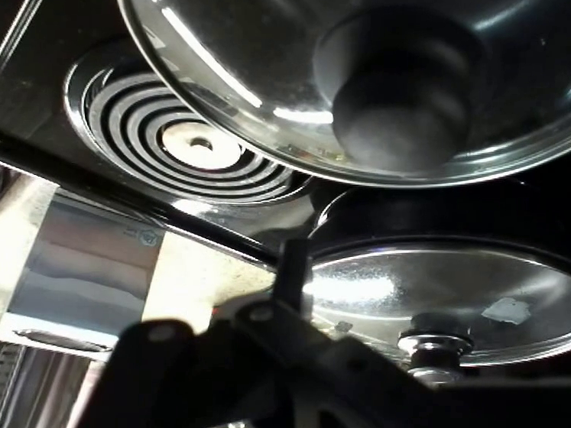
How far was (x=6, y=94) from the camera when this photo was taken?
0.40 m

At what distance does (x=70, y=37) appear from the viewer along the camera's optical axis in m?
0.34

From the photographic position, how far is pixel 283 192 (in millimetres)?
448

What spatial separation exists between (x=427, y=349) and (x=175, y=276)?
0.43m

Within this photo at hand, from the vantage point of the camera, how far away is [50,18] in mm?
333

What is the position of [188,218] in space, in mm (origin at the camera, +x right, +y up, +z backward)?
(-87, -4, -530)

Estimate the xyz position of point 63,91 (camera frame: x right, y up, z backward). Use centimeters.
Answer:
(-14.3, 8.0, -38.8)

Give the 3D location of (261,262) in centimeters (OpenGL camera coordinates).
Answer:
(-2.3, -4.9, -57.6)

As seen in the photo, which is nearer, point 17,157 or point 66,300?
point 17,157

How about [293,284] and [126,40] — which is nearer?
[293,284]

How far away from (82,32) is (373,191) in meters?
0.21

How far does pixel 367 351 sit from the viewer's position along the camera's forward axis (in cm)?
9.5

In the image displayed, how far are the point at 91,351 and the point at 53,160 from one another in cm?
25.8

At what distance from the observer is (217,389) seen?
0.12 metres

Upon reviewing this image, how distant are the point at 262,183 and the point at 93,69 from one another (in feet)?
0.46

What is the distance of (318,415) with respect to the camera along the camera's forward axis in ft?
0.31

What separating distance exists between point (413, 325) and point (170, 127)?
0.23 metres

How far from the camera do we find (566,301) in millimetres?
376

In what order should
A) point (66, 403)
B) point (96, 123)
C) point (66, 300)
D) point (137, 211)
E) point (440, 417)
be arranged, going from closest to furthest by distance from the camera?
point (440, 417), point (96, 123), point (137, 211), point (66, 300), point (66, 403)

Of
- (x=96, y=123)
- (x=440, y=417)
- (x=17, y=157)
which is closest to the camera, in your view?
(x=440, y=417)

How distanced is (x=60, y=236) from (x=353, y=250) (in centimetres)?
36.4

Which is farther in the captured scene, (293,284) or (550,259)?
(550,259)

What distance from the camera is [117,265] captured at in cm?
62.3
